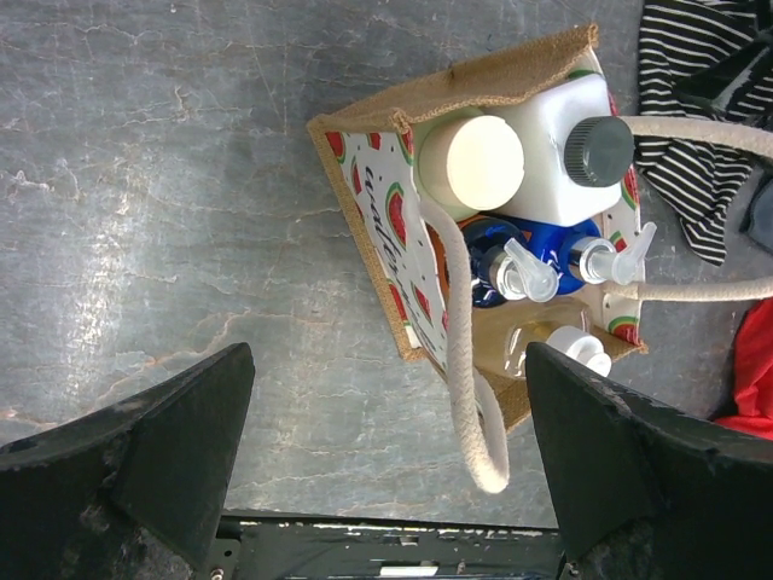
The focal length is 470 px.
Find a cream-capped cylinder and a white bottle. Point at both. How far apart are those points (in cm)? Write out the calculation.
Cream-capped cylinder: at (471, 157), depth ≈ 23.5 cm
White bottle: at (577, 148), depth ≈ 23.5 cm
Gap in the image plane ≈ 5.4 cm
Depth gap = 23.5 − 23.5 = 0.0 cm
Total distance = √(gap in the image plane² + depth gap²) = √(5.4² + 0.0²) = 5.4 cm
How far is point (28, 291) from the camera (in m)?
0.31
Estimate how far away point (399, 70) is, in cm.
36.6
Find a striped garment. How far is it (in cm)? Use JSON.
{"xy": [689, 36], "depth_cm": 44.9}
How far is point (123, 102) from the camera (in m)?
0.31
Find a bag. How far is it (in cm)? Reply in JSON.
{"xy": [364, 141], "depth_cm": 29.6}
